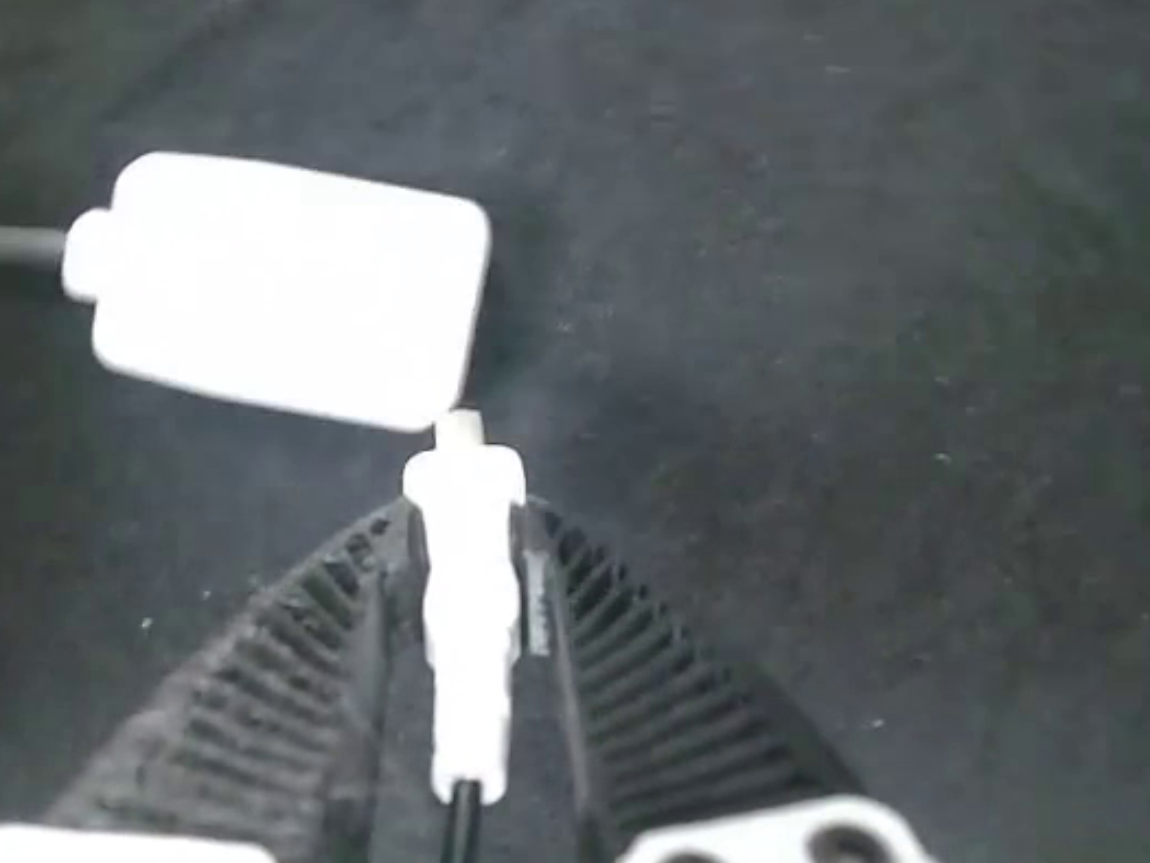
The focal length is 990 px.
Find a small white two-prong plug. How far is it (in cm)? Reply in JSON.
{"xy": [463, 612], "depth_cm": 11.8}
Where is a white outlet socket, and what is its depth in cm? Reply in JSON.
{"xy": [281, 294], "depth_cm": 13.3}
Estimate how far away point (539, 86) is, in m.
0.149
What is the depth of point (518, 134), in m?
0.150
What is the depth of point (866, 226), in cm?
15.4
